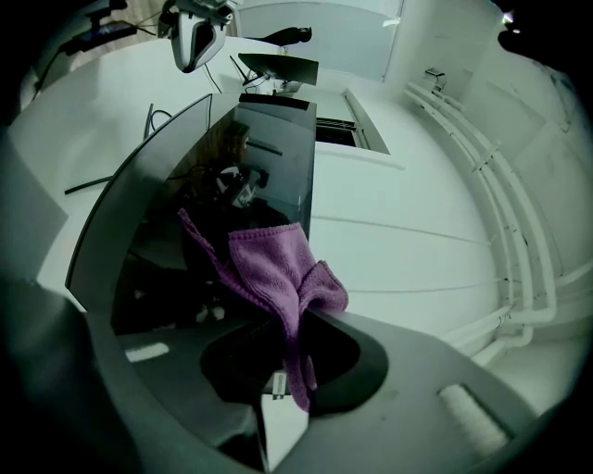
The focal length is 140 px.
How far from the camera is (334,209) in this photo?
2.099ft

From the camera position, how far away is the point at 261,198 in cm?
16.4

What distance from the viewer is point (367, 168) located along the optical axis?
2.518 feet

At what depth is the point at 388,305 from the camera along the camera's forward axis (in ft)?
1.529

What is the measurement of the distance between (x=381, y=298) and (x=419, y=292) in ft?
0.694

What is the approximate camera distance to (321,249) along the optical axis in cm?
56.3

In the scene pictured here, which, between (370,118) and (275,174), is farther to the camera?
(370,118)

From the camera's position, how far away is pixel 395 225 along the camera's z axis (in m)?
0.610

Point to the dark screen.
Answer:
[205, 177]

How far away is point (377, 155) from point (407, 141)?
647 mm

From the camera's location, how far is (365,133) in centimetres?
119.0

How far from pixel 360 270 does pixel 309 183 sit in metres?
0.471

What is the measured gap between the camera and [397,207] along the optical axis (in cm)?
65.3

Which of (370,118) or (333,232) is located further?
(370,118)

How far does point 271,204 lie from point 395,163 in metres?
1.038

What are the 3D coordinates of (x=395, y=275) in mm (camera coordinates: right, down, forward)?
(427, 173, 515)

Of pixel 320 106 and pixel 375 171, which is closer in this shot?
pixel 375 171

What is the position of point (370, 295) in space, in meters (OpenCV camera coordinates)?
(0.292, 0.238, 0.485)

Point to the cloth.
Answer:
[279,269]
